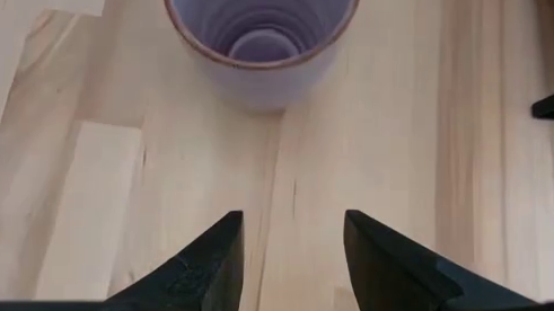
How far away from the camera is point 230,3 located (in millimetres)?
219

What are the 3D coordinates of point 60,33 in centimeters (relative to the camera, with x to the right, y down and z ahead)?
(-15.2, -8.6, 25.1)

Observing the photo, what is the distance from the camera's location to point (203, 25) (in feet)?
0.675

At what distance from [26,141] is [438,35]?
305 mm

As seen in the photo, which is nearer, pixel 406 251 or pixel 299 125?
pixel 406 251

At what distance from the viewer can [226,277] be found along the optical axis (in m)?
0.074

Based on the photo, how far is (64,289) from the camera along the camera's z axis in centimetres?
21.1

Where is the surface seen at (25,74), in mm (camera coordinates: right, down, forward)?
(-171, -55, 241)

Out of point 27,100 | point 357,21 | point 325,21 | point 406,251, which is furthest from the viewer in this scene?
point 357,21

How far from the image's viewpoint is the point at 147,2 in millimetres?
265

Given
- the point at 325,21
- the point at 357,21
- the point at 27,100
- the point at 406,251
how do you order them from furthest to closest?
1. the point at 357,21
2. the point at 27,100
3. the point at 325,21
4. the point at 406,251

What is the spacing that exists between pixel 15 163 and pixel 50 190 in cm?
2.9

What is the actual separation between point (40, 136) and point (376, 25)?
25.2cm

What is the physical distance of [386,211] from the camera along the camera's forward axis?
0.816ft

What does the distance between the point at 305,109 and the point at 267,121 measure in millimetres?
28

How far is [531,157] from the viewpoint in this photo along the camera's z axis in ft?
0.895

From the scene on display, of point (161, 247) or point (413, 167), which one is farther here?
point (413, 167)

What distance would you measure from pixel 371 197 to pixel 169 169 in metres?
0.136

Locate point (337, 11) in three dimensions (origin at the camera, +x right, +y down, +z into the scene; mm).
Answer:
(31, -73, 189)

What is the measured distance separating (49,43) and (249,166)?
0.165 meters

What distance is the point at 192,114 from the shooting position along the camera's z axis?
0.816 ft

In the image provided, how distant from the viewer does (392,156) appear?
259mm

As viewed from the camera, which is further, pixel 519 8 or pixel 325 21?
pixel 519 8
